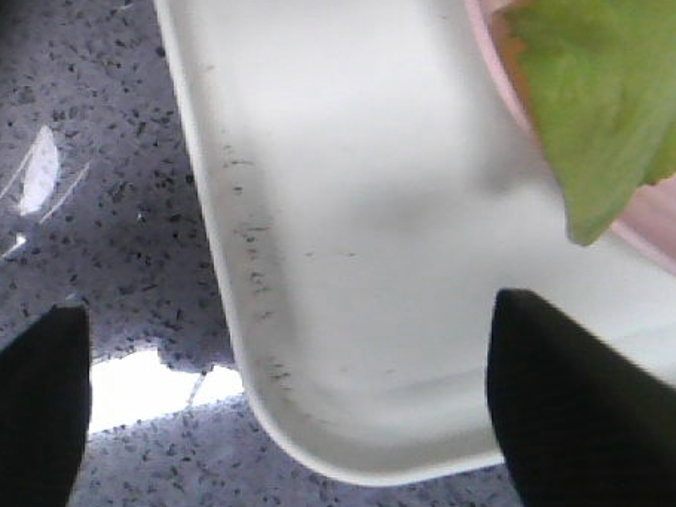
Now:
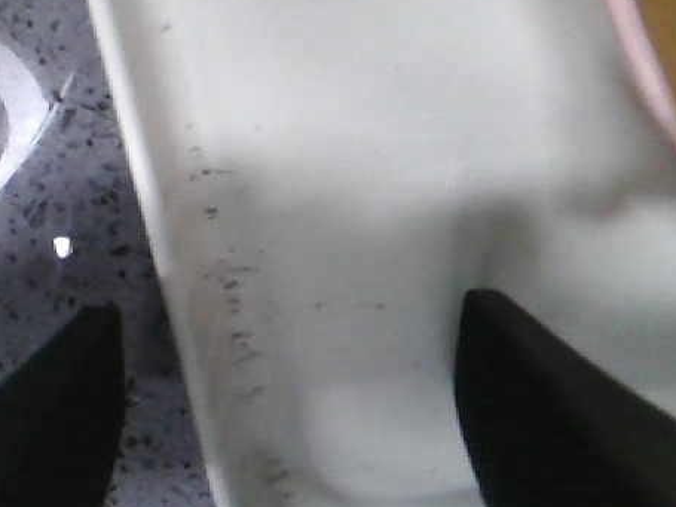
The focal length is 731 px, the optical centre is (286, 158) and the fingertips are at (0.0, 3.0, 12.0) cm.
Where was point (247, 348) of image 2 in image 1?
[260, 284]
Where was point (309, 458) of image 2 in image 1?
[303, 363]
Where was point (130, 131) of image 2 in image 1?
[188, 130]
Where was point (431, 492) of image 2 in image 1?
[389, 387]
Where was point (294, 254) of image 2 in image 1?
[293, 219]
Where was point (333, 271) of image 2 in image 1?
[319, 230]
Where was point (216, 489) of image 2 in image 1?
[245, 382]
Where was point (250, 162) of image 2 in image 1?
[263, 157]
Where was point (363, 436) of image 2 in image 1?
[340, 347]
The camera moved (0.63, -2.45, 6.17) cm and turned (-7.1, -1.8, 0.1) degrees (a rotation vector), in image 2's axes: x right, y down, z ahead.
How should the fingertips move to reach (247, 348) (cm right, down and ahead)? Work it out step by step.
Same point in image 1: (260, 284)
Lens distortion: small
With the camera's turn undone = (260, 284) rotated by (7.1, 1.8, -0.1) degrees = (283, 192)
Disparity in y = 192 − 348 = -156 px
Pixels from centre = 192 − 158 = 34 px
Depth = (focal length × move down − pixels from centre × move ahead) / disparity = (731 × (-2.45) − 34 × 6.17) / (-156) = (-1790.95 − 209.78) / (-156) = -2000.73 / (-156) = 12.8 cm
Right of the camera = (x − centre x) × depth / focal length = (247 − 286) × 12.8 / 731 = -0.7 cm
Down from the camera = (y − centre y) × depth / focal length = (348 − 158) × 12.8 / 731 = 3.3 cm
From the fingertips = (right, down, depth) − fingertips = (-0.7, 3.3, 12.8) − (0.0, 3.0, 12.0) = (-0.7, 0.3, 0.8) cm
If I closed now, would that point be between the fingertips? maybe
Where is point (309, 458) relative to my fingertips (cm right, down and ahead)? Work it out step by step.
Same point in image 1: (303, 363)
Lens distortion: small
With the camera's turn undone = (303, 363) rotated by (7.1, 1.8, -0.1) degrees = (326, 268)
Disparity in y = 268 − 458 = -190 px
Pixels from centre = 268 − 158 = 110 px
Depth = (focal length × move down − pixels from centre × move ahead) / disparity = (731 × (-2.45) − 110 × 6.17) / (-190) = (-1790.95 − 678.7) / (-190) = -2469.65 / (-190) = 13.0 cm
Right of the camera = (x − centre x) × depth / focal length = (309 − 286) × 13.0 / 731 = 0.4 cm
Down from the camera = (y − centre y) × depth / focal length = (458 − 158) × 13.0 / 731 = 5.3 cm
From the fingertips = (right, down, depth) − fingertips = (0.4, 5.3, 13.0) − (0.0, 3.0, 12.0) = (0.4, 2.3, 1.0) cm
If I closed now, would that point be between the fingertips? no
